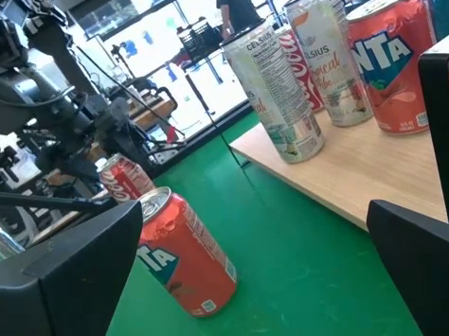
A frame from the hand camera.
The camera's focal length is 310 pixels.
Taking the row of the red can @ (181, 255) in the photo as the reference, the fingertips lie above it.
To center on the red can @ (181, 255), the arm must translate left.
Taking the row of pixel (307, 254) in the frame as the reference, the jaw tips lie above it.
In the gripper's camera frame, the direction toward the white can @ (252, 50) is up.
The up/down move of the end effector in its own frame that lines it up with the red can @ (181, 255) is 10.7 cm down.
